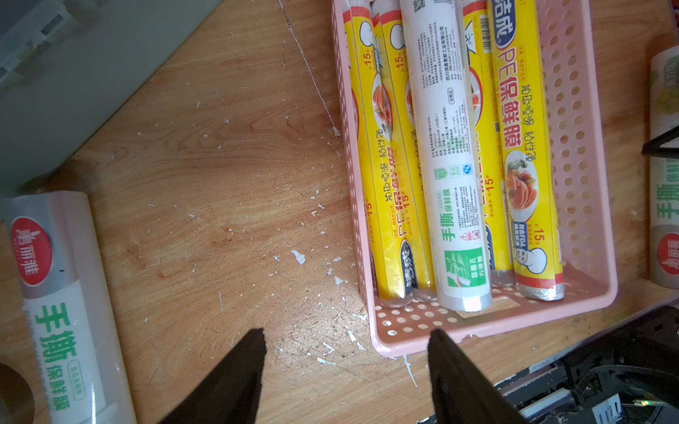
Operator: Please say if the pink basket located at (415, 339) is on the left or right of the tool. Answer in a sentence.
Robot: Relative to the end effector, the pink basket located at (415, 339) falls on the right.
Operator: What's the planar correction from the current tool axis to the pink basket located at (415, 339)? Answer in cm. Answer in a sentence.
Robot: The in-plane displacement from the gripper axis to the pink basket located at (415, 339) amounts to 6.4 cm right and 10.2 cm down.
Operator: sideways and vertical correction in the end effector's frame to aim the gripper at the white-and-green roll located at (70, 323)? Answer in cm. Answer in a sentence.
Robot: The in-plane displacement from the gripper axis to the white-and-green roll located at (70, 323) amounts to 22.8 cm left and 8.4 cm down.
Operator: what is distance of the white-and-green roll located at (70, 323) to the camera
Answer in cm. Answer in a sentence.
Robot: Along the camera's viewing axis, the white-and-green roll located at (70, 323) is 19.8 cm out.
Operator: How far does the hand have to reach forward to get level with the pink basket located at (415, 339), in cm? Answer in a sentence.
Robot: Measured along the approach axis, the fingertips are short of the pink basket located at (415, 339) by 7.2 cm.
